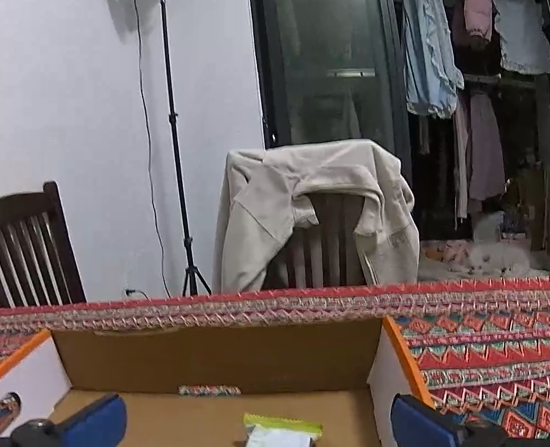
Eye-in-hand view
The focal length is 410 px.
Judging from the image, how far is the light stand seen at (172, 125) from point (342, 216)? Answer in a sentence.

I get 37.3 inches.

Judging from the image, how far is point (248, 394) from the beige jacket seen at (309, 207)? Answer in a sentence.

I get 32.1 inches.

Judging from the image, how far is the open cardboard box seen at (216, 356) from point (430, 158)? Answer in a sentence.

I get 118.3 inches.

